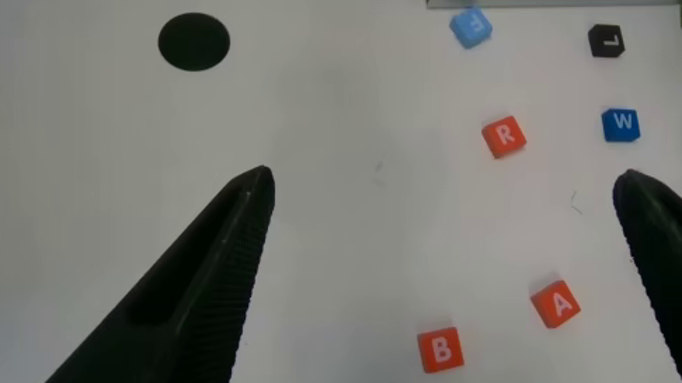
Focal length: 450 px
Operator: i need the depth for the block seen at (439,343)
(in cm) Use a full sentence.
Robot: The distance between the lens and the block seen at (439,343) is 35.0cm.
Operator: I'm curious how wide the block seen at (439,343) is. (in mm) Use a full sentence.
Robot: The width of the block seen at (439,343) is 31mm.
